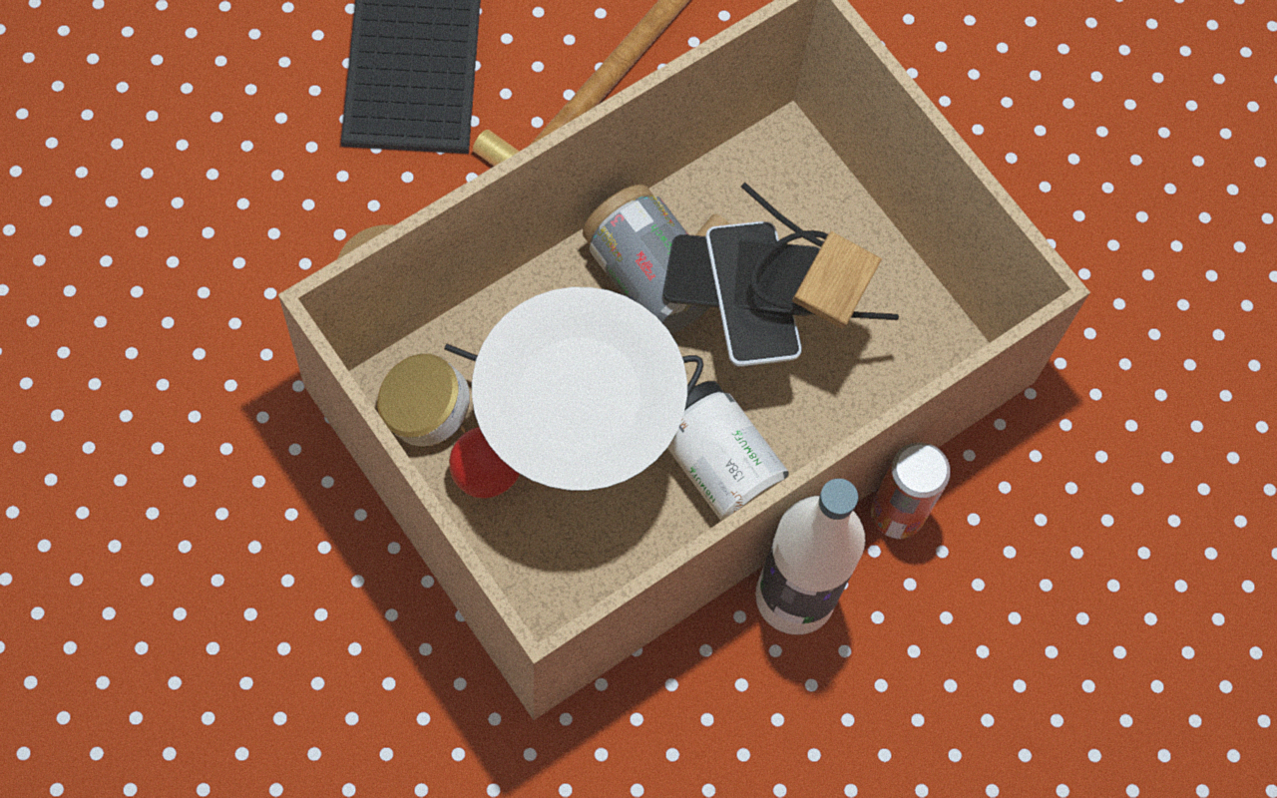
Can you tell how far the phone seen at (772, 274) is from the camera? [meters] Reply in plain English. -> It's about 1.95 m away.
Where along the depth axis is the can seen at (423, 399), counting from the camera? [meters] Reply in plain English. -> Around 1.96 m.
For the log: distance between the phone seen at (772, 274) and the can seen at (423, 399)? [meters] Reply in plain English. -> Around 0.35 m, point to point.
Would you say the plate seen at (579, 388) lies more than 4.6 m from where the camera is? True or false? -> False
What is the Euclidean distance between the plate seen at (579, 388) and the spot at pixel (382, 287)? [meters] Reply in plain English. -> About 0.21 m.
